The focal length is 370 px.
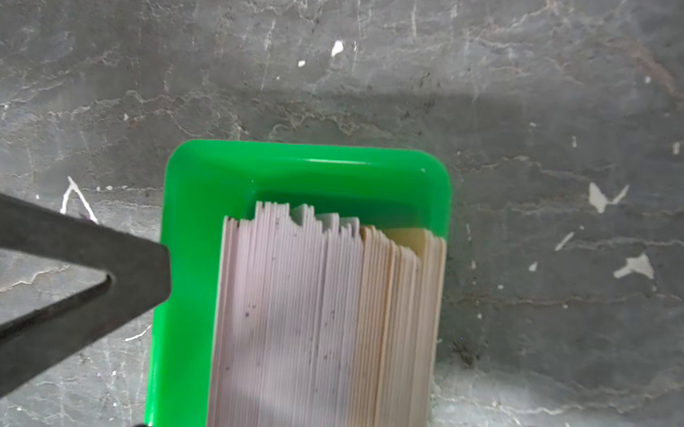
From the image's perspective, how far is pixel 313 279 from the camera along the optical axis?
10.1 cm

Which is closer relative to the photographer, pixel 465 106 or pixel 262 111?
pixel 465 106

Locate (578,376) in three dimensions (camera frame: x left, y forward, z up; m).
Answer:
(-0.082, 0.125, -0.054)

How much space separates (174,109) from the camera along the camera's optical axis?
0.178 m

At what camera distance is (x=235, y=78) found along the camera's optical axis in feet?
0.556

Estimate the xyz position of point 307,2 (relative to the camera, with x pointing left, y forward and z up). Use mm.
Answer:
(15, 162, 84)

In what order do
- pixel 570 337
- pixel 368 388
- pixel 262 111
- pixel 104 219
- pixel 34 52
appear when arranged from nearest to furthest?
pixel 368 388 → pixel 570 337 → pixel 262 111 → pixel 104 219 → pixel 34 52

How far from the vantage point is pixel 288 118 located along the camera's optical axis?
0.161 m

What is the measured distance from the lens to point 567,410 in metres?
0.125

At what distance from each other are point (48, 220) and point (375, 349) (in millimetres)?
86

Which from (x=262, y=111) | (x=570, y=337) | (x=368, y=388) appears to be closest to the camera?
(x=368, y=388)

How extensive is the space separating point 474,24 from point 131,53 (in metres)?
0.162

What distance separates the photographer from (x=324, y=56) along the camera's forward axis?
158 millimetres

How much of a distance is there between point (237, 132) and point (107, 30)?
9.4cm

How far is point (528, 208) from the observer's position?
133 mm

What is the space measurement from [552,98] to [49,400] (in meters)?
0.274

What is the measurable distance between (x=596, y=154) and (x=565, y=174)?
0.037 feet

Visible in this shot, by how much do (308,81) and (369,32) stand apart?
31 millimetres

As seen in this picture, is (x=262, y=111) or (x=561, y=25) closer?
(x=561, y=25)

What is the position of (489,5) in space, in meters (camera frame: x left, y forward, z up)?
(-0.055, 0.141, 0.072)

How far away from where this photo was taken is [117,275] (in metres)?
0.096

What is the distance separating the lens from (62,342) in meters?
0.088
